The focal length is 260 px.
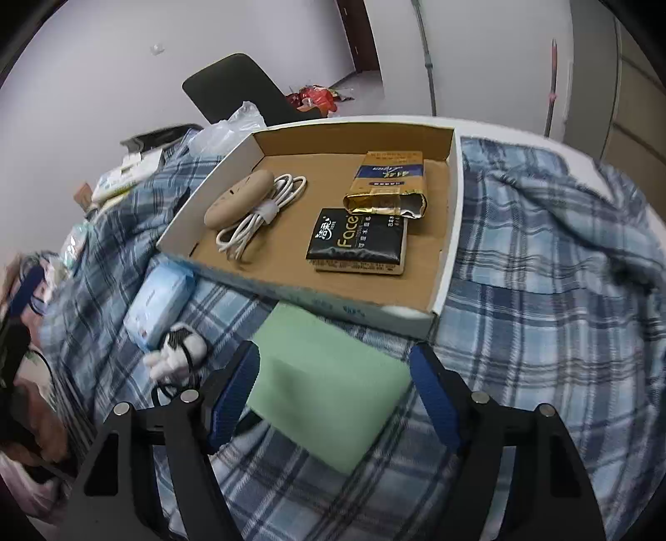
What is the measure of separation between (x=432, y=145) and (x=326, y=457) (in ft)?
0.855

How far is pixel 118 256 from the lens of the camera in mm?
269

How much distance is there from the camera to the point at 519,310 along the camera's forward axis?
0.134m

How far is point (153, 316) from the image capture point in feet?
0.586

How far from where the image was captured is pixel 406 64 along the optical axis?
2.777 feet

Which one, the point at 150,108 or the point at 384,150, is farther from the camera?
the point at 150,108

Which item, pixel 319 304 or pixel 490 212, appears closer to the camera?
pixel 319 304

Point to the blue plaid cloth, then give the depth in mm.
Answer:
[541,291], 134 mm

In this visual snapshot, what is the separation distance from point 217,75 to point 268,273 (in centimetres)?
91.4

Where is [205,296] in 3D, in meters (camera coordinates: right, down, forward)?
(-0.112, 0.016, 0.206)

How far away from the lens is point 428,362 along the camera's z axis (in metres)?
0.093

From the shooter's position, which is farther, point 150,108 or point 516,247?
point 150,108

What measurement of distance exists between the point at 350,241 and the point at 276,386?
0.331 ft

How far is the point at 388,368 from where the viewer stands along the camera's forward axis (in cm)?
13.0

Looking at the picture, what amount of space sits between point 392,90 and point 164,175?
1.219 m

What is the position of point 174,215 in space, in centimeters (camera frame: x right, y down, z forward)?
(-19.0, -7.5, 26.0)

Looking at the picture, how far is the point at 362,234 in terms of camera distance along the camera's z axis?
0.546 feet

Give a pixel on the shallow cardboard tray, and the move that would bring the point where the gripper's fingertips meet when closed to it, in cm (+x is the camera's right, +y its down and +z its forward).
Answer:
(448, 266), offset (5.7, -4.2, -1.1)

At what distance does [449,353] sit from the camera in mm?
135
